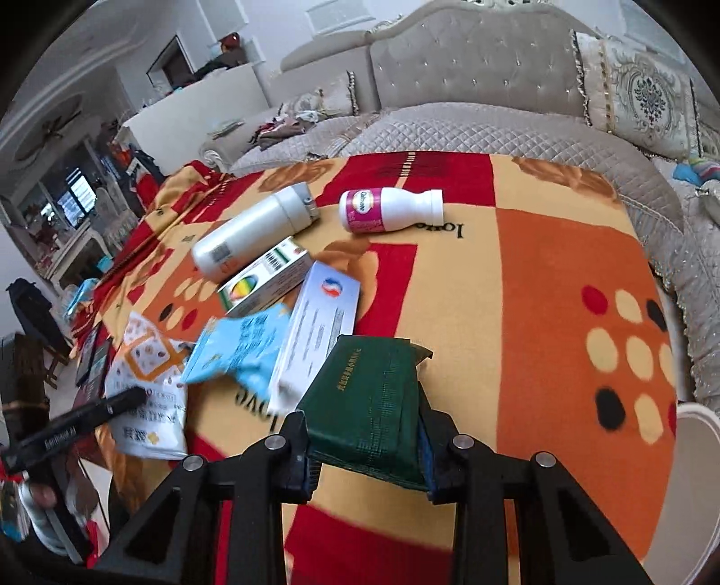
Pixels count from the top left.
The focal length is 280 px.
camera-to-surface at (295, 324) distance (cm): 20
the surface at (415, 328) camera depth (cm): 21
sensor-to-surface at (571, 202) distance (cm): 25
